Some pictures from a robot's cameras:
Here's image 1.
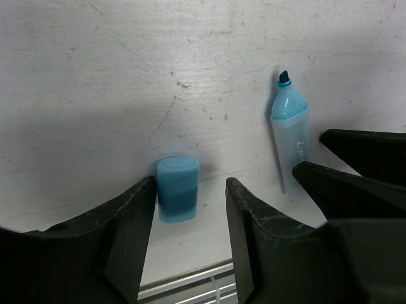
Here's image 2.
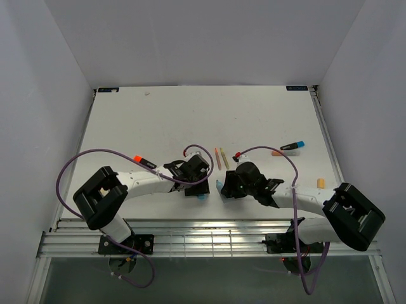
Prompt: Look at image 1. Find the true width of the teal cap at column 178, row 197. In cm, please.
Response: Looks like 2.2 cm.

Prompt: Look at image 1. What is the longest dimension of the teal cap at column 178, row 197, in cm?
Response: Roughly 3.9 cm at its longest.

